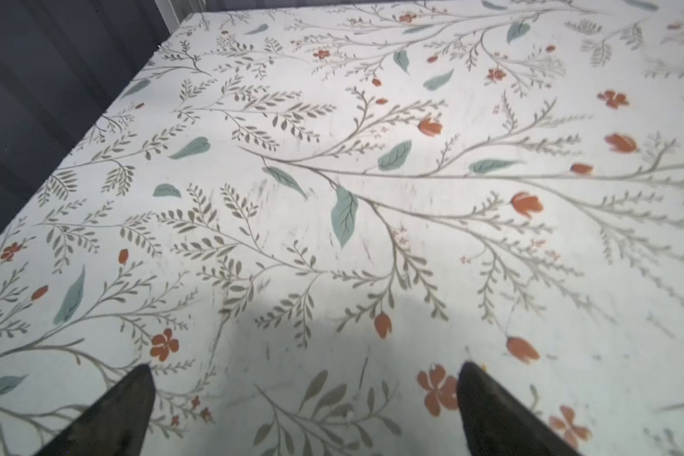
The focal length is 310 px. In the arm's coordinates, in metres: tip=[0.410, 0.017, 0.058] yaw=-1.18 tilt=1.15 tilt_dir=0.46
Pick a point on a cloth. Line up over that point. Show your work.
Cloth: pixel (363, 196)
Going straight down, the gripper lands at: (316, 405)
Error right in the picture ≈ 0.031 m
Error up in the picture ≈ 0.100 m
Picture right, in the arm's axes = (cos(yaw), sin(yaw)) = (cos(-1.18), sin(-1.18)) = (0.381, -0.925)
Picture up, in the arm's axes = (-sin(yaw), cos(yaw)) = (0.925, 0.381)
Move = error right * picture right + error up * picture up = 0.031 * (0.381, -0.925) + 0.100 * (0.925, 0.381) = (0.104, 0.009) m
New position = tip + move = (0.410, 0.017) + (0.104, 0.009) = (0.514, 0.026) m
Distance to move = sqrt(0.104^2 + 0.009^2) = 0.104 m
Lined up before the move (within 0.02 m)? 0.104 >= 0.02, so no
